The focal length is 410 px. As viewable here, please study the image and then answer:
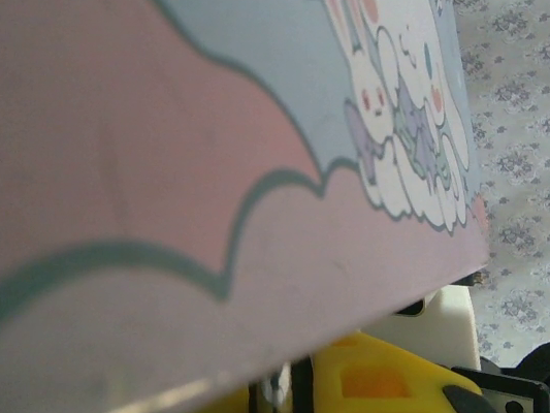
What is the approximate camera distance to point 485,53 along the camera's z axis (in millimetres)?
663

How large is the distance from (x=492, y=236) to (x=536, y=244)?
0.201ft

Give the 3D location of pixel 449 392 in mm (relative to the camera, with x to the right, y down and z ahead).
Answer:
(26, 28, 61)

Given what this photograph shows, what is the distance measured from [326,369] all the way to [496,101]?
716 mm

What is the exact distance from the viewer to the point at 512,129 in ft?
2.12

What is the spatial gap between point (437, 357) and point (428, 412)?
0.12 meters

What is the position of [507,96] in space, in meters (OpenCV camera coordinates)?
(0.379, -0.179, 0.649)

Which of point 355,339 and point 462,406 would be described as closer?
point 462,406

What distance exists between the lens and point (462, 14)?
67.7 cm

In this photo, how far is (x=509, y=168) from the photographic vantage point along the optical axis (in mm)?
649

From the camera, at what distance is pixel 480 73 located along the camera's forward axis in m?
0.67

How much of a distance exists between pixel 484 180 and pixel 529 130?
0.335ft

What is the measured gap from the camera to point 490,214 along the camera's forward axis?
0.66 metres

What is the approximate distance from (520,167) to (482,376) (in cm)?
58.9

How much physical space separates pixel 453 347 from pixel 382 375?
11.4 centimetres

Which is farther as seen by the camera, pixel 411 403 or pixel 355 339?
pixel 355 339

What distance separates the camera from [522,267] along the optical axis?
0.64 m

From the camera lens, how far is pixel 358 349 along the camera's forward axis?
75 millimetres

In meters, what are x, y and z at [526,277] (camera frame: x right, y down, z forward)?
(0.398, 0.111, 0.639)

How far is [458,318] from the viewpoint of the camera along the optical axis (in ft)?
0.55
